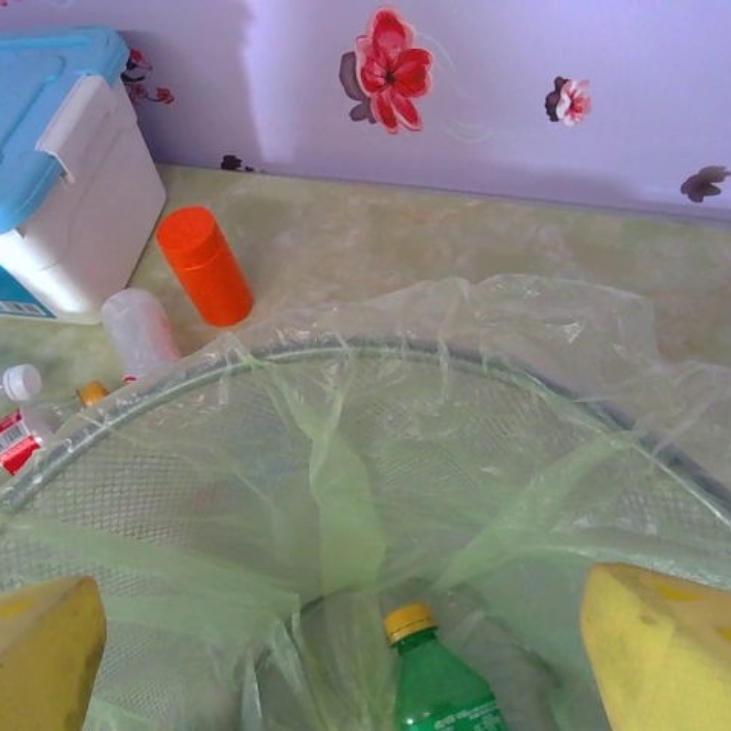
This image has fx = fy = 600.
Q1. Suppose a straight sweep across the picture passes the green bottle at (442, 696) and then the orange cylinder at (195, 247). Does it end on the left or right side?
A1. left

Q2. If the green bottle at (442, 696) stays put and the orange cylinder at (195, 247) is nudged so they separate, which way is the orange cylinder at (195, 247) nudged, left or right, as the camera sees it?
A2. left

